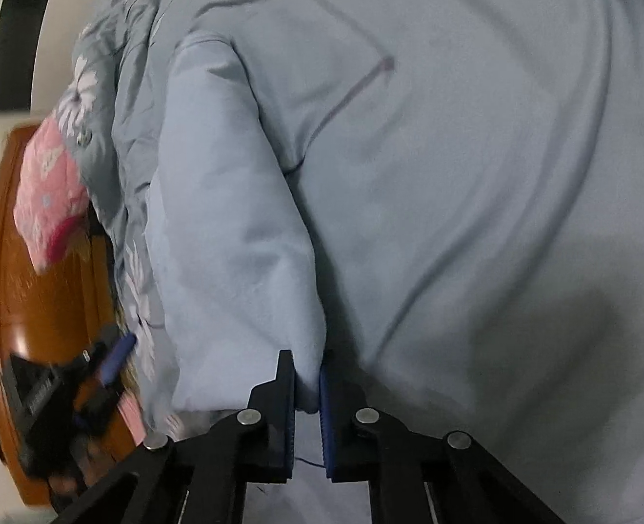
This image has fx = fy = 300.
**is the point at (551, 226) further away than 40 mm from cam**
yep

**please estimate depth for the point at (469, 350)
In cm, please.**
9.5 cm

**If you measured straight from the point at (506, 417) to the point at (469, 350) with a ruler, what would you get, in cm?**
3.1 cm

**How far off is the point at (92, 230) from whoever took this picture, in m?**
0.677 m

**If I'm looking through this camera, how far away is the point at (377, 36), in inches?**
4.1 in

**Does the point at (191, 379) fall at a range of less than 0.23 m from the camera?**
yep

